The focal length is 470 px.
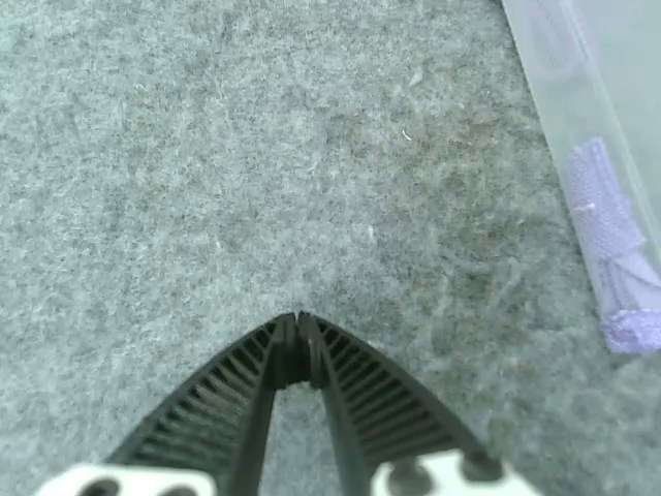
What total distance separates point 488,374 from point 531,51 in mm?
119

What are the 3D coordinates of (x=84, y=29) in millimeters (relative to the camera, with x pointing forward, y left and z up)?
(169, 85, 77)

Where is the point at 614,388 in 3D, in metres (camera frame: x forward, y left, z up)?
(0.154, -0.096, -0.047)

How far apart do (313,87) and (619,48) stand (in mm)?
107

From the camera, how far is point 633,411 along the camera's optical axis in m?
0.154

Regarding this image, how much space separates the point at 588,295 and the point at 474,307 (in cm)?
3.9

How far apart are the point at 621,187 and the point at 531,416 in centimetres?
8.2

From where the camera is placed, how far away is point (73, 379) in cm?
14.8

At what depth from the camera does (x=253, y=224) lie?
15.8cm

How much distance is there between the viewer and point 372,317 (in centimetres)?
15.5

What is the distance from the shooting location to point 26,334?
0.491 feet

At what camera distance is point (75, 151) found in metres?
0.161

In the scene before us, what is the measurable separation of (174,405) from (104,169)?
0.324ft

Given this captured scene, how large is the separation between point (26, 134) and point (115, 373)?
87 mm

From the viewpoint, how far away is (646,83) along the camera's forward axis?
16.1cm

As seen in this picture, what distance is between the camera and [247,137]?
0.536 ft

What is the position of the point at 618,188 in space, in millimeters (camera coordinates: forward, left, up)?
(159, -100, 19)

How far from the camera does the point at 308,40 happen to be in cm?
17.1
